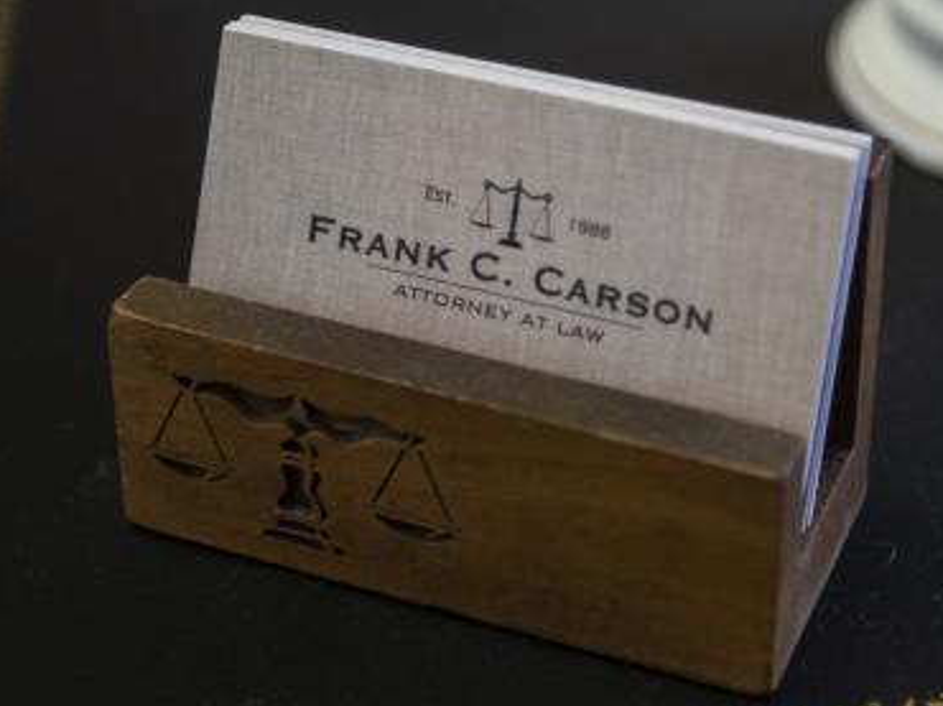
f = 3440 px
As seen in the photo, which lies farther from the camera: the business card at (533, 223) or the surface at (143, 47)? surface at (143, 47)
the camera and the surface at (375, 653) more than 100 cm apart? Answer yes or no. No
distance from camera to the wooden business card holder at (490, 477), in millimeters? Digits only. 471
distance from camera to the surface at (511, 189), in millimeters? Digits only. 475
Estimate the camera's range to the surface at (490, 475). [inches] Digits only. 18.5
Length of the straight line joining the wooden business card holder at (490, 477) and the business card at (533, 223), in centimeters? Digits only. 3.5
